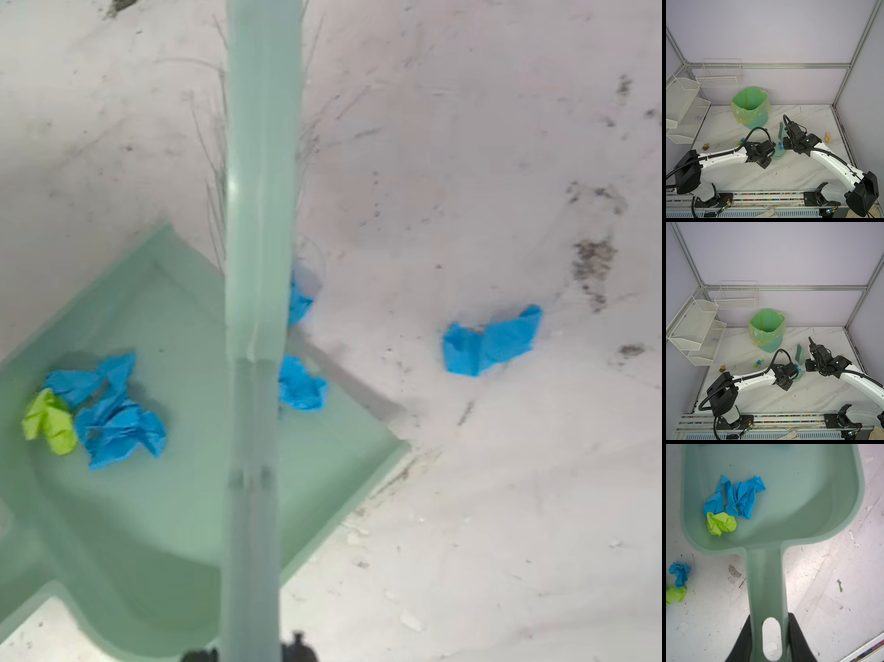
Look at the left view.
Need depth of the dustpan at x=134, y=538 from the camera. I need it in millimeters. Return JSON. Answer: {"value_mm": 258}
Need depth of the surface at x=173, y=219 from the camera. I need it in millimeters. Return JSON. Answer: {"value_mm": 283}
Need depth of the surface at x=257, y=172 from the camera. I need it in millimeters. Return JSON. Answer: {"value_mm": 82}
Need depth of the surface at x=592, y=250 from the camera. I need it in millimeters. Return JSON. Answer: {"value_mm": 265}
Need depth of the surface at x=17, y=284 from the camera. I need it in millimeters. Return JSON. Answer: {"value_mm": 287}
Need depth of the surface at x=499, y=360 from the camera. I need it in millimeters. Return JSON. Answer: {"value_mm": 261}
